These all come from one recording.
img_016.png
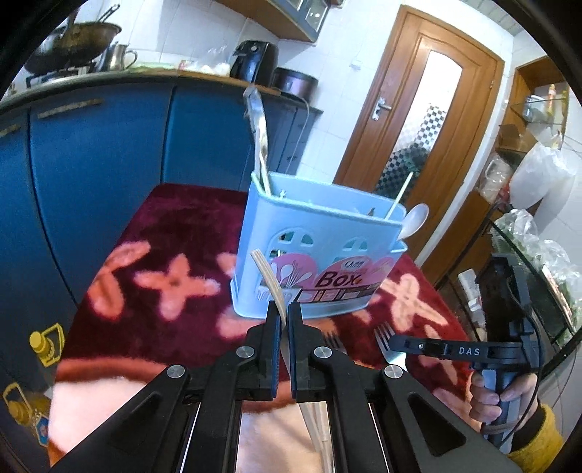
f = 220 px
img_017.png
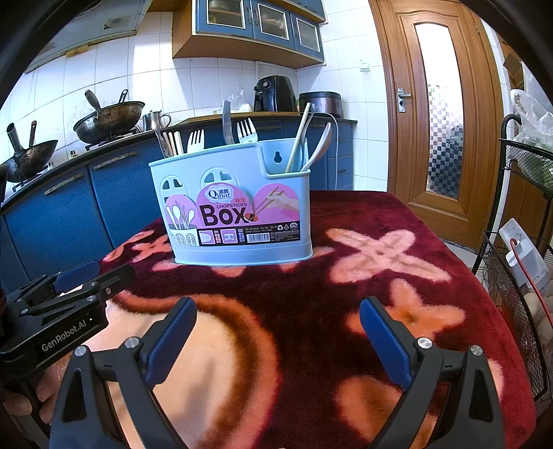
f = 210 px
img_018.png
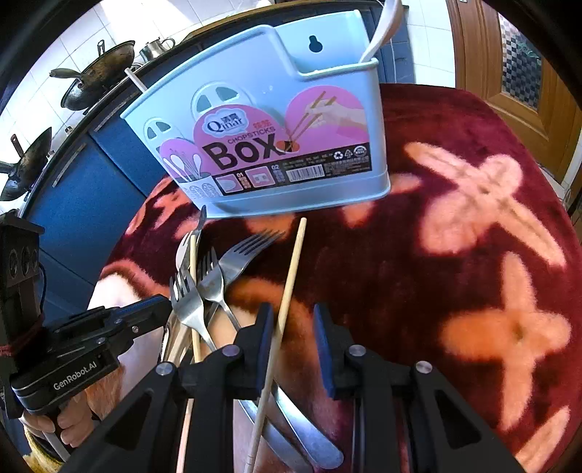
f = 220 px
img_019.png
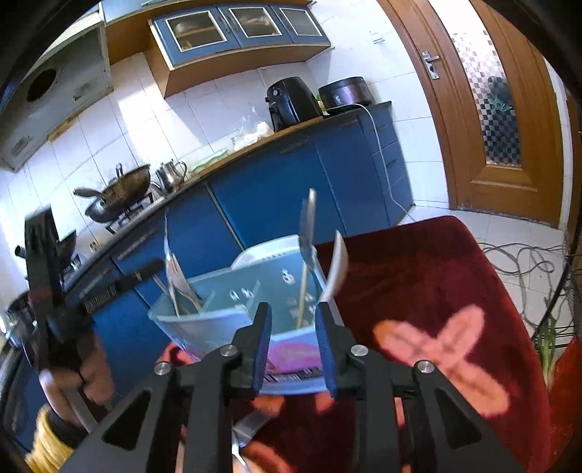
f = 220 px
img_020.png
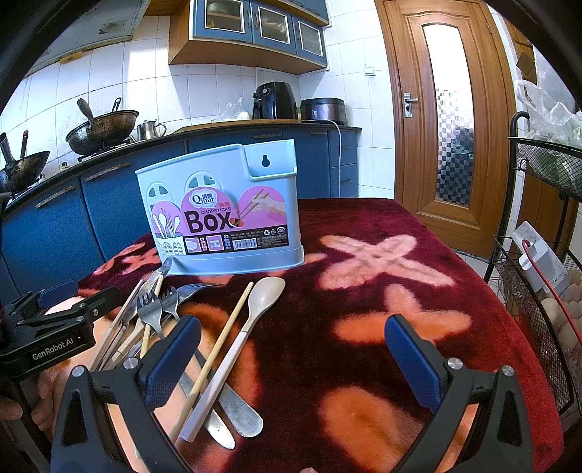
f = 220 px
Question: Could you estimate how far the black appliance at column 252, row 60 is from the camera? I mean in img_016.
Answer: 81.9cm.

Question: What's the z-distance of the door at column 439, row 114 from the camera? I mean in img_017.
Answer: 88.6cm.

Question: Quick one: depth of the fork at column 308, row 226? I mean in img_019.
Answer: 17.2cm.

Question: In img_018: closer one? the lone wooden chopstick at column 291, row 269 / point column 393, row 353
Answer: Point column 393, row 353.

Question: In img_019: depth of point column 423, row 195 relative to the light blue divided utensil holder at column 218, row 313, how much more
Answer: 119.9cm.

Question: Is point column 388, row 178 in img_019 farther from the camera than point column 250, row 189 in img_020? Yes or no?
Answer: Yes.

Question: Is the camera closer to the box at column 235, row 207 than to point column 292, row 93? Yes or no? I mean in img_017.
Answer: Yes.

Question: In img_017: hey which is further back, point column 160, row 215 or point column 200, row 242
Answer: Point column 160, row 215.

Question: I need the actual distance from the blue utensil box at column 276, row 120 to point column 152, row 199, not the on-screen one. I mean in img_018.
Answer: 28.5cm.

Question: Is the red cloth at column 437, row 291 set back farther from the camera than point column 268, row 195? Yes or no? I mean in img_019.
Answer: No.

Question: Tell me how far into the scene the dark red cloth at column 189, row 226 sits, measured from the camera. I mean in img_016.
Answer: 32.8cm.

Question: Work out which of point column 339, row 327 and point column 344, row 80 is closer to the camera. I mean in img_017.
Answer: Point column 339, row 327.

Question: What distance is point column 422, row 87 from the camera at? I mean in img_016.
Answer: 101.1cm.

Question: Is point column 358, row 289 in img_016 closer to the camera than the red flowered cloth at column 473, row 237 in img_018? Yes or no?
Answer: No.

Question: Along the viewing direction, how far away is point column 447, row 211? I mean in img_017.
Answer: 112.4cm.

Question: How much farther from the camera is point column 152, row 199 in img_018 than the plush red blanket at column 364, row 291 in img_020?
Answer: 11.2cm.

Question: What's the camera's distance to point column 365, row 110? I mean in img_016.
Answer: 126.1cm.

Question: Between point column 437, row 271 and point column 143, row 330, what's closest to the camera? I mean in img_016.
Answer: Point column 143, row 330.

